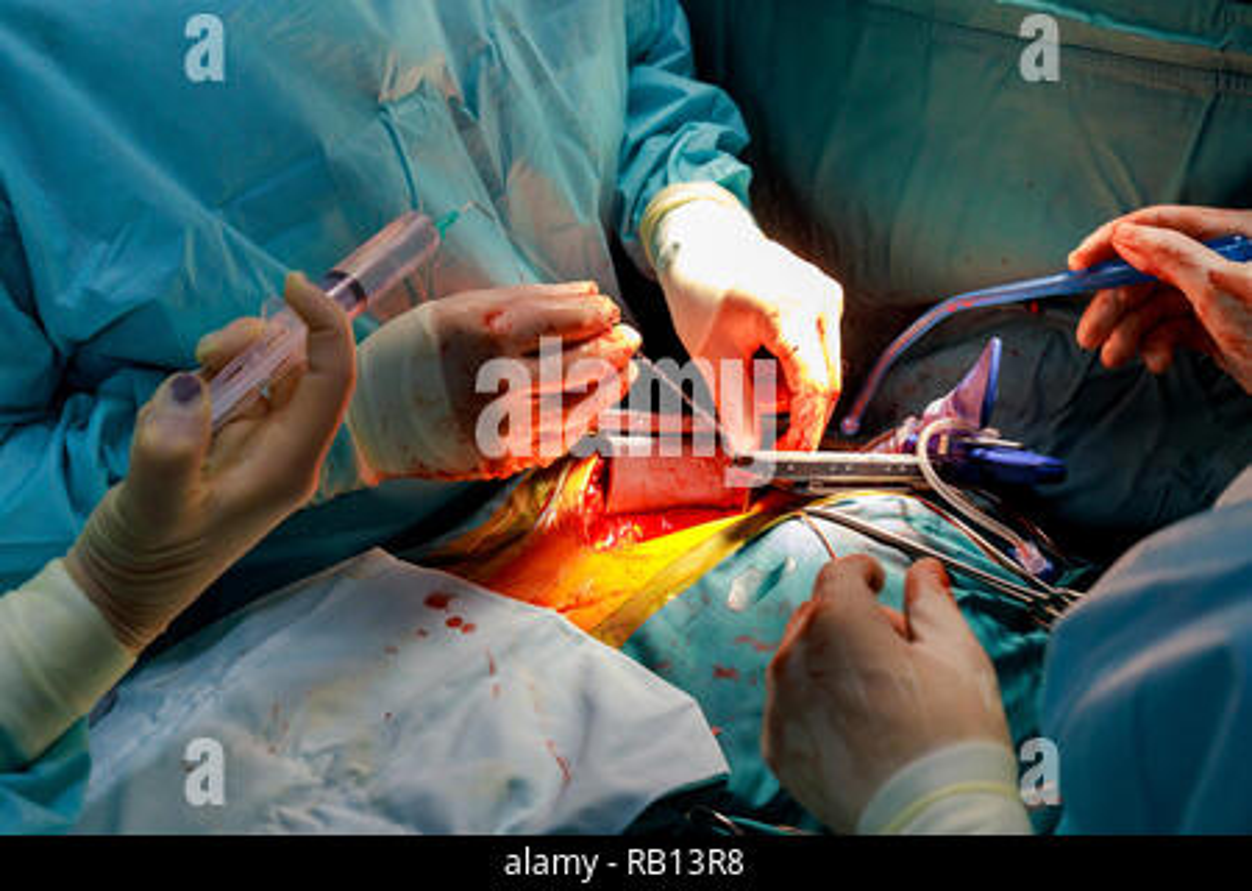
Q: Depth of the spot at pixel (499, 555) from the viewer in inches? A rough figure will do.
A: About 26 inches from the camera.
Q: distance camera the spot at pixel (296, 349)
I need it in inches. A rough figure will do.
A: 21 inches from the camera.
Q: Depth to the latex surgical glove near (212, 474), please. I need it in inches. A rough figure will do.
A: I'd estimate 20 inches.
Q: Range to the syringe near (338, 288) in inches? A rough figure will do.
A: I'd say 21 inches.
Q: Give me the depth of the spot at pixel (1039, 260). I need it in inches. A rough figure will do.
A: Maybe 31 inches.
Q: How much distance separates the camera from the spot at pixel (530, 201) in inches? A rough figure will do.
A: About 28 inches.
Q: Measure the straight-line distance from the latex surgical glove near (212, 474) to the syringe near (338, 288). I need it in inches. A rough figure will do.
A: Roughly 4 inches in a straight line.
